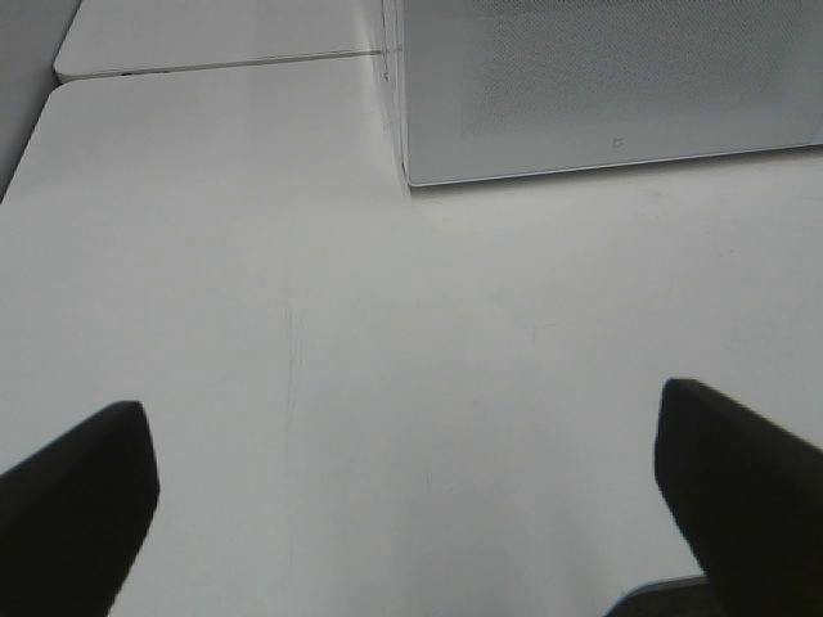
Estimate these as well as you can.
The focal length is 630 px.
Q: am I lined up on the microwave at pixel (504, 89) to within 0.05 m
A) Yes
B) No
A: B)
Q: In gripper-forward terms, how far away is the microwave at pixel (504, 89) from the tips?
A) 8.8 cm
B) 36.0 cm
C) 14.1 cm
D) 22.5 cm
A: B)
